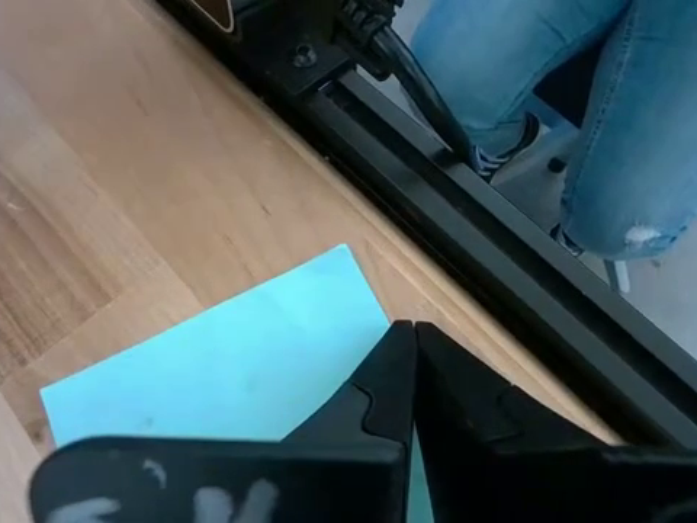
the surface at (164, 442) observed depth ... 3.6 centimetres
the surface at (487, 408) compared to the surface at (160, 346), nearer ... the surface at (487, 408)
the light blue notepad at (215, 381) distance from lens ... 9.4 centimetres
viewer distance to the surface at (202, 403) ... 9.3 centimetres
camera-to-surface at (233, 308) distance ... 9.7 centimetres
